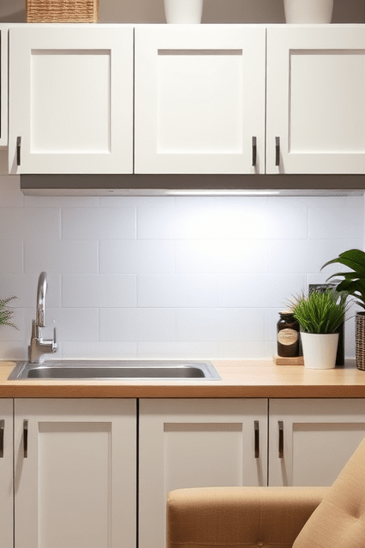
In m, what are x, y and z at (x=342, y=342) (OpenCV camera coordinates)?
(0.55, 0.24, 3.76)

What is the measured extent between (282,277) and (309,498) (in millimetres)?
1129

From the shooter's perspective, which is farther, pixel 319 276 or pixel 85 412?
pixel 319 276

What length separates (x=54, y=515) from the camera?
3.39m

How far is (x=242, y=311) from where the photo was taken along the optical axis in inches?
156

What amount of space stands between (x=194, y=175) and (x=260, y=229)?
1.39ft

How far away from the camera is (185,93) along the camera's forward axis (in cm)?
357

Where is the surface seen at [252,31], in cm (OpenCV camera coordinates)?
(23, -79, 357)

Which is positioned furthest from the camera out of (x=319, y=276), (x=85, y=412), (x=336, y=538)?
(x=319, y=276)

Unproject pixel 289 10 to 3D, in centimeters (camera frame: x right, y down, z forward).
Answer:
(36, -89, 368)

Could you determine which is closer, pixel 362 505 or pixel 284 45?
pixel 362 505

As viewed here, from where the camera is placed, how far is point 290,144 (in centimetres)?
359

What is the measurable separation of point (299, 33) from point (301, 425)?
4.18 feet

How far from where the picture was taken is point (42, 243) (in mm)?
3940

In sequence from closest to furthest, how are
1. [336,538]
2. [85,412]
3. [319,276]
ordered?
[336,538] < [85,412] < [319,276]

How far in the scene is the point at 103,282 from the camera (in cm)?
395

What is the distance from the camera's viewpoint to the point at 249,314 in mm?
3967

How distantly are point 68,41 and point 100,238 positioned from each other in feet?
2.47

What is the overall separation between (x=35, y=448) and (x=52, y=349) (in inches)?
20.2

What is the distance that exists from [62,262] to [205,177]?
2.16 feet

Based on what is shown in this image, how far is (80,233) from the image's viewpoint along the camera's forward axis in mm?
3942

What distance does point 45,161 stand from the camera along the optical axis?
3558mm

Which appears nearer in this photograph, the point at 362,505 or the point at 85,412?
the point at 362,505
